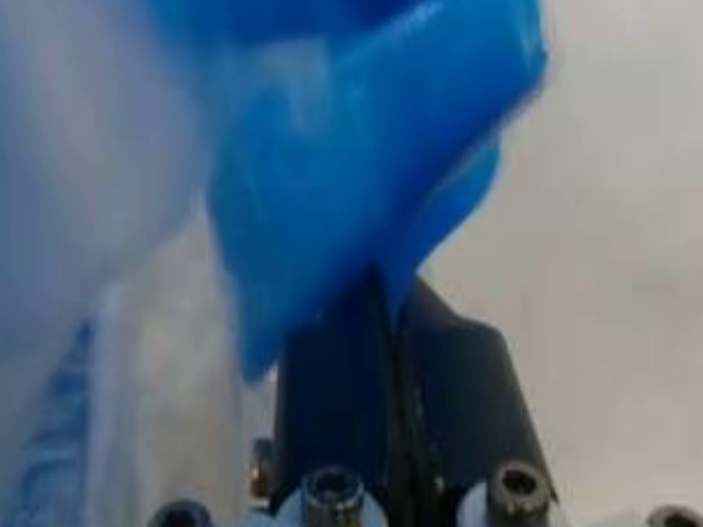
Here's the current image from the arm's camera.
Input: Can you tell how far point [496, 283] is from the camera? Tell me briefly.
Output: Close to 209 mm.
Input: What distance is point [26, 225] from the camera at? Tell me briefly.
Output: 159 mm, roughly.
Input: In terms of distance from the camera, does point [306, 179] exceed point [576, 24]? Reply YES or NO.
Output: NO
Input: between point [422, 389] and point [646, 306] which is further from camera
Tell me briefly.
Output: Point [646, 306] lies farther out.
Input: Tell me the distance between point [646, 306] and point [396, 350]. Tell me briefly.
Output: Around 140 mm, point to point.
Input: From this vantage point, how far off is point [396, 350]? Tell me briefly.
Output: I'd estimate 119 mm.
